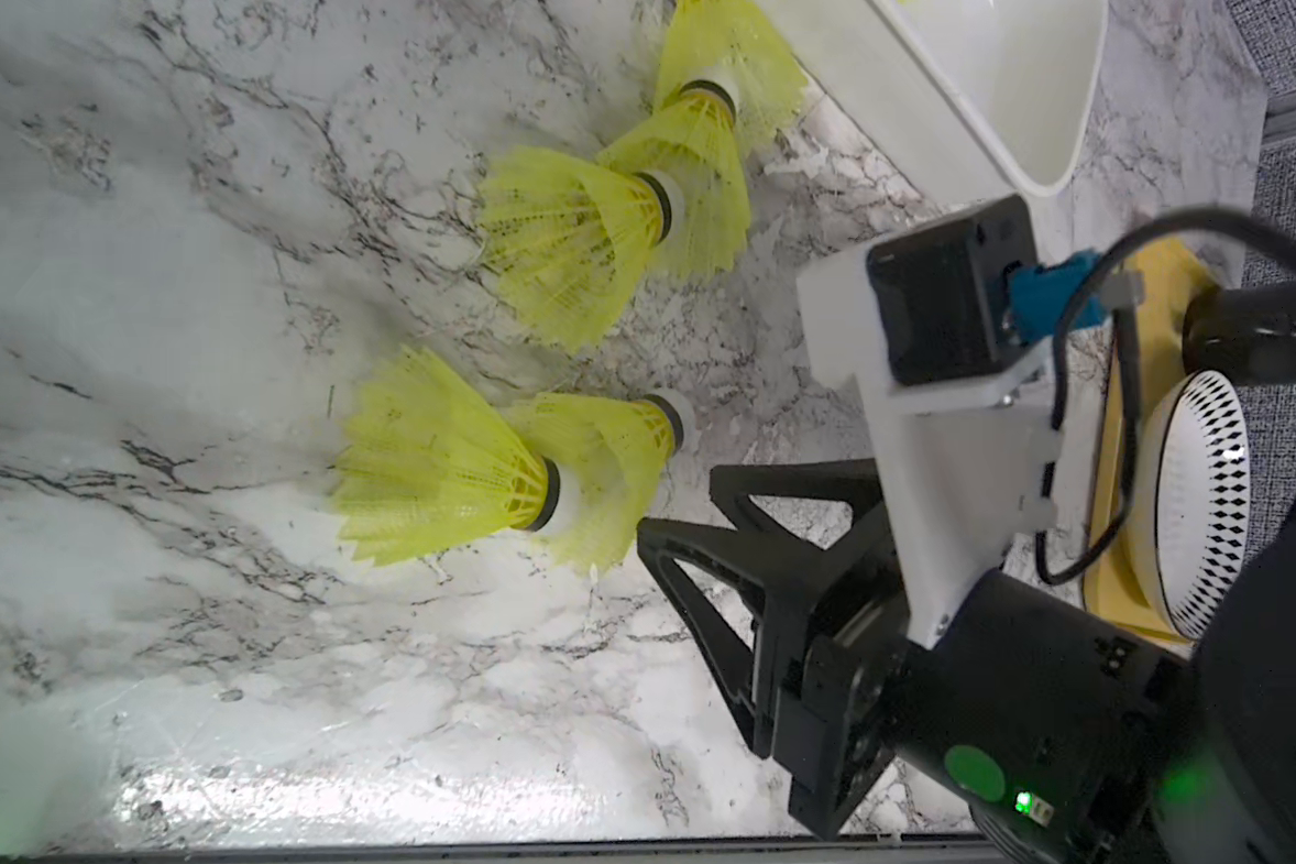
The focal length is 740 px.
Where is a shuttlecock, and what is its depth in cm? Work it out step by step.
Location: (726, 46)
Endpoints: (657, 78), (764, 15)
Size in pixels = √((764 − 657)² + (78 − 15)²) = 124 px
Actual size ≈ 5.1 cm
Distance from the camera = focal length × actual size ÷ size in pixels = 740 × 5.1 ÷ 124 = 30.4 cm
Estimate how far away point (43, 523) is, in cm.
19.9
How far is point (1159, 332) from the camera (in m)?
0.611
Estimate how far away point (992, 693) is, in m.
0.177
